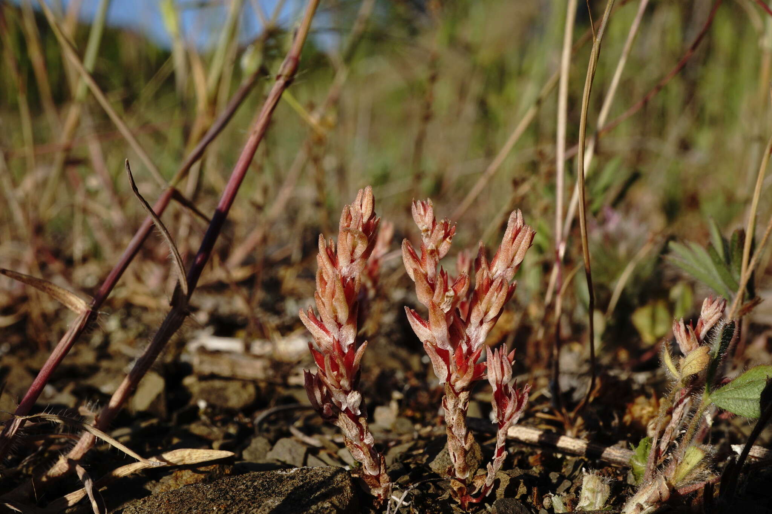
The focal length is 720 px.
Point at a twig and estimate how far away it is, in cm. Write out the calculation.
Position in the image: (559, 442)
Endpoints: (467, 421), (629, 458)
Apparent size = sqrt((629 - 467)**2 + (458 - 421)**2) = 166 px
True size ~ 3.1 cm
Distance = focal length * true size / apparent size = 720 * 3.1 / 166 = 13.4 cm
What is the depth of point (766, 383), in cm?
11.2
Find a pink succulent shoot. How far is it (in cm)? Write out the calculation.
Position in the image: (343, 337)
Endpoints: (360, 191), (376, 496)
Apparent size = sqrt((376 - 360)**2 + (496 - 191)**2) = 305 px
True size ~ 4.9 cm
Distance = focal length * true size / apparent size = 720 * 4.9 / 305 = 11.6 cm
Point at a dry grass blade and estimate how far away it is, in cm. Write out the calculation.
Position in the image: (137, 467)
Endpoints: (51, 504), (232, 452)
Apparent size = sqrt((232 - 51)**2 + (504 - 452)**2) = 188 px
True size ~ 3.4 cm
Distance = focal length * true size / apparent size = 720 * 3.4 / 188 = 13.0 cm
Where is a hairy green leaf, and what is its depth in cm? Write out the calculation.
Position in the image: (722, 269)
Endpoints: (708, 245), (735, 290)
Apparent size = sqrt((735 - 708)**2 + (290 - 245)**2) = 52 px
True size ~ 1.0 cm
Distance = focal length * true size / apparent size = 720 * 1.0 / 52 = 13.8 cm
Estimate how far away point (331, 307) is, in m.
0.112
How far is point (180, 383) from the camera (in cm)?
18.6
